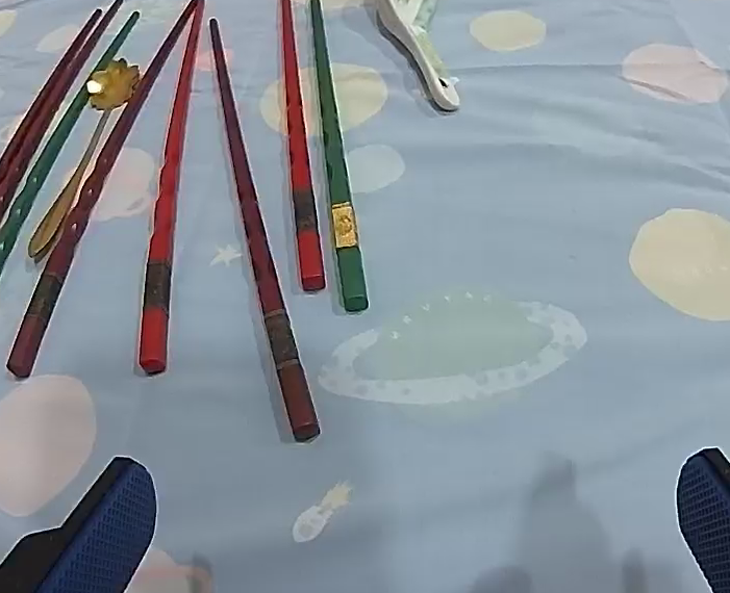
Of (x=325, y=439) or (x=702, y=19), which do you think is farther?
(x=702, y=19)

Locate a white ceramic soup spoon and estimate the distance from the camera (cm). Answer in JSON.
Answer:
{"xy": [416, 17], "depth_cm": 27.9}

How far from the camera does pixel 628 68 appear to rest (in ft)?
0.812

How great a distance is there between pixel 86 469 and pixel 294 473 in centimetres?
6.3

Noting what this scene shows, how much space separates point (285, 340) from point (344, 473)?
4.4cm

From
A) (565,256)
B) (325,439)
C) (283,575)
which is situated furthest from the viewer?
(565,256)

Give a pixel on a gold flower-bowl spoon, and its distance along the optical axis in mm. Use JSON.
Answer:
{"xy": [82, 163], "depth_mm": 255}

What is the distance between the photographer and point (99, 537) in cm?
9.0

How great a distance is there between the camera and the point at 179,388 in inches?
7.22

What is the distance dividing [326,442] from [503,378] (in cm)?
5.1

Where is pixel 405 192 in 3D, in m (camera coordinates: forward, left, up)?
(0.219, -0.014, 0.035)

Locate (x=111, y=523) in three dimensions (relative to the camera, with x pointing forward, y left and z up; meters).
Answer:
(0.095, 0.042, -0.037)

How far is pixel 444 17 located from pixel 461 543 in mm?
238

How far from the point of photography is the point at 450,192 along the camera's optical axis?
21.7cm

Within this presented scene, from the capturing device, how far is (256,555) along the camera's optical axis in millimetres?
152

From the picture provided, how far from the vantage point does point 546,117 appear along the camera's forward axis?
9.21 inches

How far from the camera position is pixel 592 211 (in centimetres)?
20.4

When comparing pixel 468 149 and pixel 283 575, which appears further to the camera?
pixel 468 149

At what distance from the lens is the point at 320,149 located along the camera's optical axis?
23.9 centimetres
